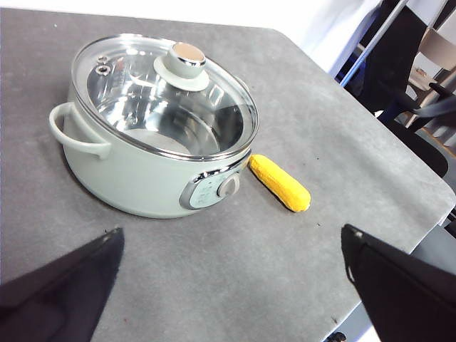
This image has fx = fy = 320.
As seen in the frame, on which horizontal side of the yellow corn at pixel (295, 196) are the fingertips? Left.
Which way must the pot at pixel (155, 137) move to reach the knob at pixel (229, 188), left or right? Right.
So if the lid at pixel (132, 99) were to go to where the pot at pixel (155, 137) is, what's that move in the camera's left/right, up/down and forward/back? Measure in millimetres. No need to be exact. Right by 24 mm, down by 51 mm and forward by 46 mm.
